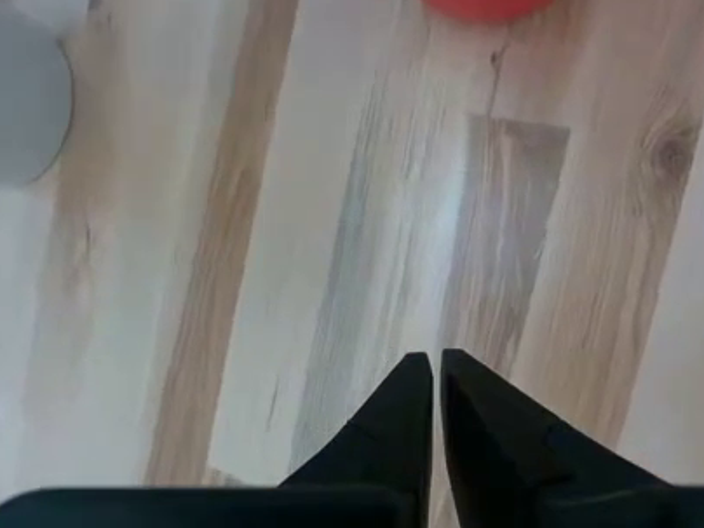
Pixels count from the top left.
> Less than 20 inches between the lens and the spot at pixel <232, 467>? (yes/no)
Yes
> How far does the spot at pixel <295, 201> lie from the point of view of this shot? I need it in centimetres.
26.1 centimetres
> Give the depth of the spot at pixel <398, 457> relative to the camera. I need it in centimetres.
6.4 centimetres
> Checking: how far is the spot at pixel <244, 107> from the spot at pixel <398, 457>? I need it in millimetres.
238 millimetres
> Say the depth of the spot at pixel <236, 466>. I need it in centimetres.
27.0 centimetres
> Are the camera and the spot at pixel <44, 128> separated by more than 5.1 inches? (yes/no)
Yes
